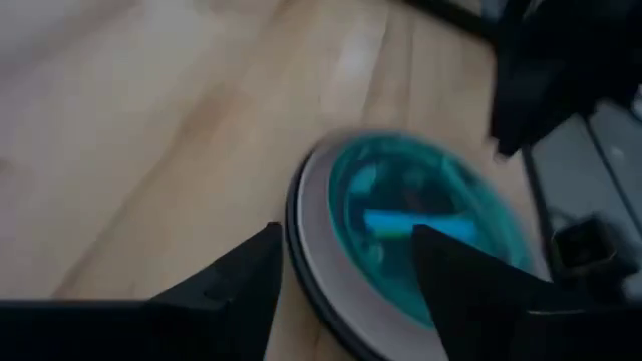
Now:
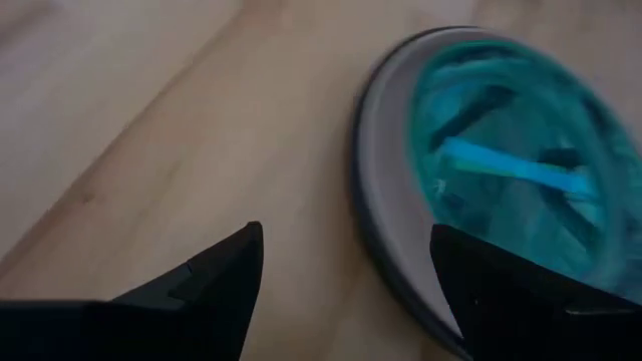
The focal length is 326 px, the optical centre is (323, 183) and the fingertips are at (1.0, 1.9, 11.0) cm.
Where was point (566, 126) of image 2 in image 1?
[448, 186]
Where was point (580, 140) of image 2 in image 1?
[459, 194]
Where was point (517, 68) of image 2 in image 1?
[404, 149]
